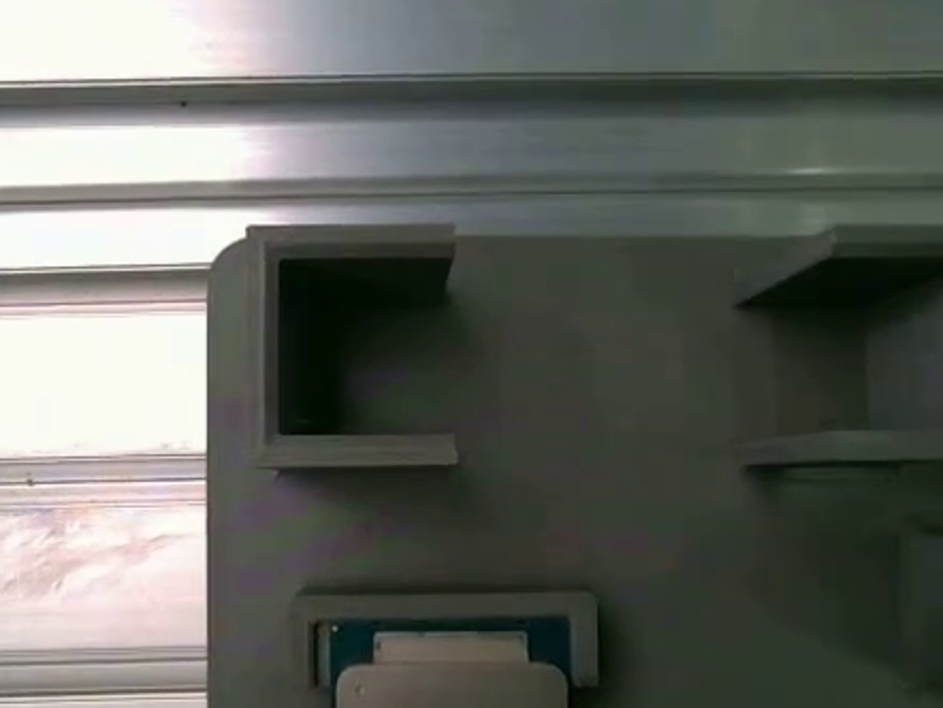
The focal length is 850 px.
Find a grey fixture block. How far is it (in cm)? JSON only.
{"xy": [901, 327], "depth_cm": 16.0}
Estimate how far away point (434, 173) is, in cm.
18.0
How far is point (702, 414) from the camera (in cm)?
17.3
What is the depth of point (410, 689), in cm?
15.5
